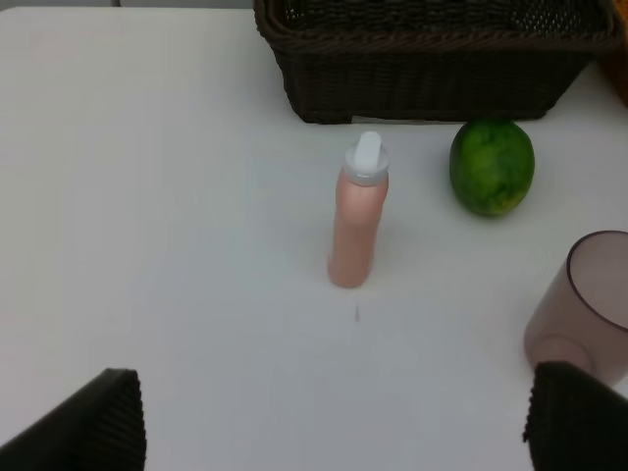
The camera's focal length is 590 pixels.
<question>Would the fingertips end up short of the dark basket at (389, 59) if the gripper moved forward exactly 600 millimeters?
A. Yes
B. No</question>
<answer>B. No</answer>
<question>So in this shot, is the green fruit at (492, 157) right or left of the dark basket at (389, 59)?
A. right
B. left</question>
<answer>A. right</answer>
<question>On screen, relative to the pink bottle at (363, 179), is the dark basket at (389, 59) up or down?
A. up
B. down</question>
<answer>A. up</answer>
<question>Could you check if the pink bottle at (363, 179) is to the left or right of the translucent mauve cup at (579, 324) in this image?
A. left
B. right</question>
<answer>A. left</answer>
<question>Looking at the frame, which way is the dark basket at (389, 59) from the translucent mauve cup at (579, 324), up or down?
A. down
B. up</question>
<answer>B. up</answer>
